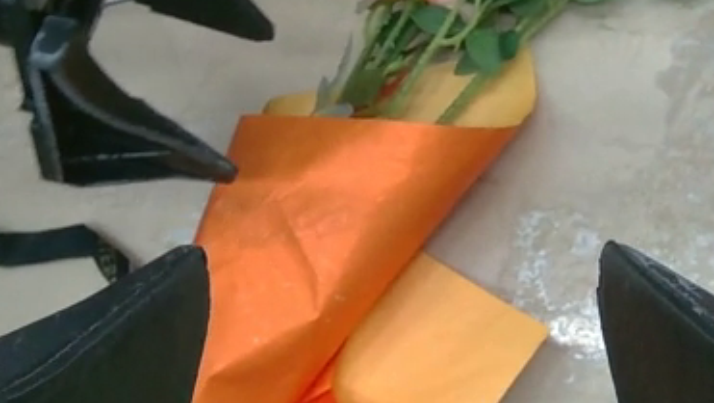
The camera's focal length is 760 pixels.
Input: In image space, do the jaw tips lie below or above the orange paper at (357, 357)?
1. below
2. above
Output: 2. above
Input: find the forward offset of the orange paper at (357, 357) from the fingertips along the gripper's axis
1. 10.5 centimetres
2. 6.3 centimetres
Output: 1. 10.5 centimetres
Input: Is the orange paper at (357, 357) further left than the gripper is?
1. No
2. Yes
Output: 2. Yes
